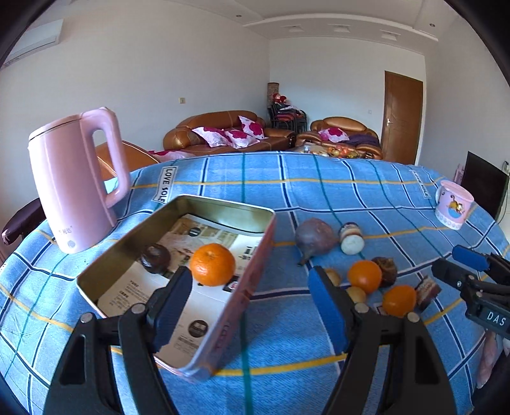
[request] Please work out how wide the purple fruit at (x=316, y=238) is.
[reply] about 44 millimetres
